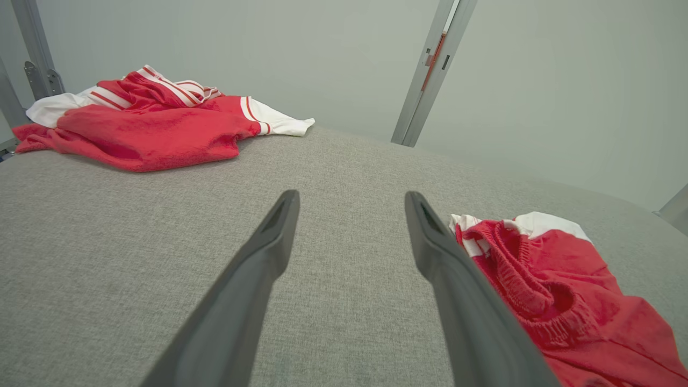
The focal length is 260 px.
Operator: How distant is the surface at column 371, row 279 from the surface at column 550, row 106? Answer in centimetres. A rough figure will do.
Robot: 79
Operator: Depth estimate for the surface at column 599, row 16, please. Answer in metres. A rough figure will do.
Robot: 0.58
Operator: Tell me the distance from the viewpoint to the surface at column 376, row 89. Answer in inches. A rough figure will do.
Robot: 27
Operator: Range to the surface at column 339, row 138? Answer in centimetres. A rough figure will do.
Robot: 42
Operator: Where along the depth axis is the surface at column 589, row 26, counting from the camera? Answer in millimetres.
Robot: 587
